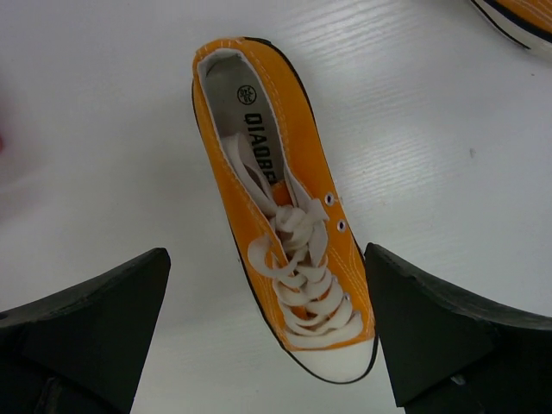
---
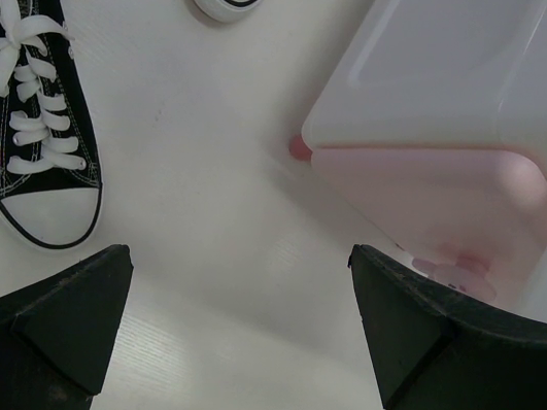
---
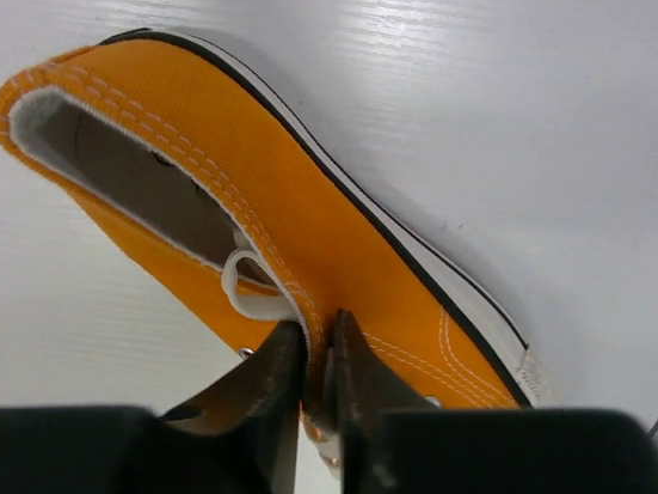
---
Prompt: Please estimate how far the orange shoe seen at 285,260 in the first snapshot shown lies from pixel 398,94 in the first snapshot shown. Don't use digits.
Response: thirteen centimetres

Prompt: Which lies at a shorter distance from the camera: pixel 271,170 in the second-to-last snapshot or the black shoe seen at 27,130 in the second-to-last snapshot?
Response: the black shoe seen at 27,130 in the second-to-last snapshot

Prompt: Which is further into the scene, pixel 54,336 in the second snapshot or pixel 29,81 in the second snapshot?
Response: pixel 29,81 in the second snapshot

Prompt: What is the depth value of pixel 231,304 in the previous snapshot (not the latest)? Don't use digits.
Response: forty-four centimetres

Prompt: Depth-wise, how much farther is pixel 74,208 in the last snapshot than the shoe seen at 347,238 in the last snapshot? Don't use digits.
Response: four centimetres

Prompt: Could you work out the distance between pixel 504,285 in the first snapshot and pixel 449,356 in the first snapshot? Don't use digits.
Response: twenty-four centimetres

